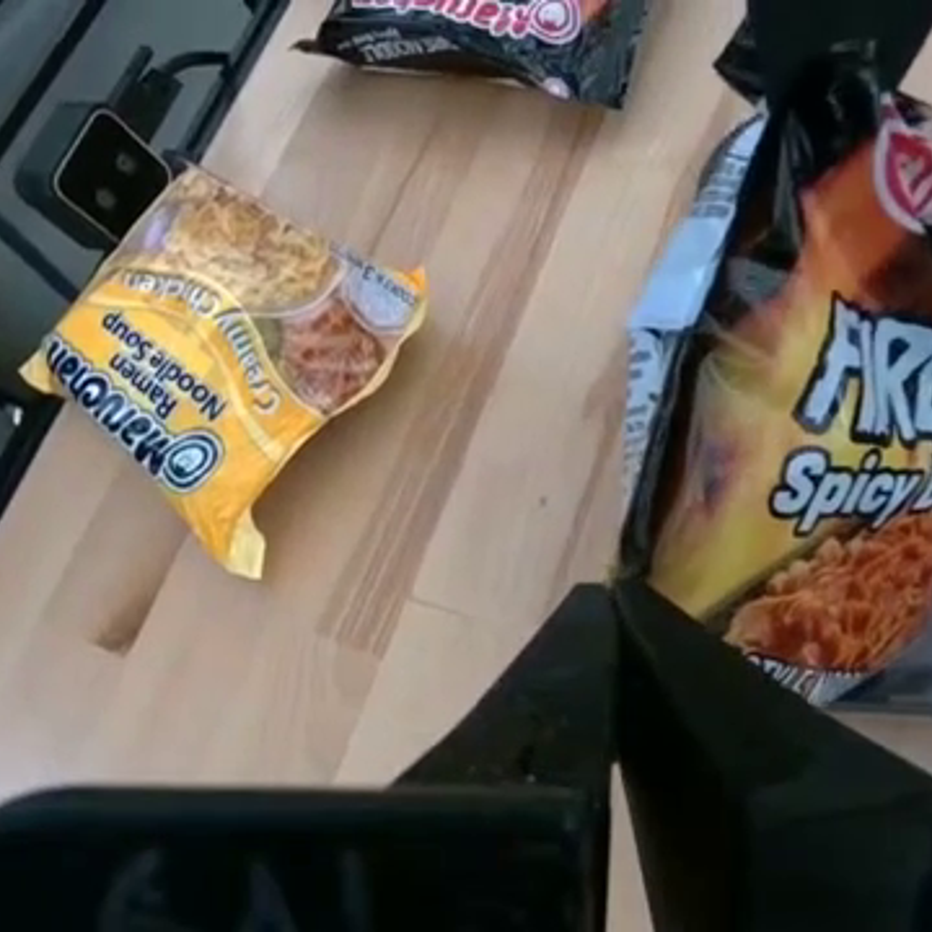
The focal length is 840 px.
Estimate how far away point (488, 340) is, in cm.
29.4
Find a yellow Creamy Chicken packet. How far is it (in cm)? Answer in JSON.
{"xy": [234, 332], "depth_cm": 28.8}
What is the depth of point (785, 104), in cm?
10.9
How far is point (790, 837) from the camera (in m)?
0.050
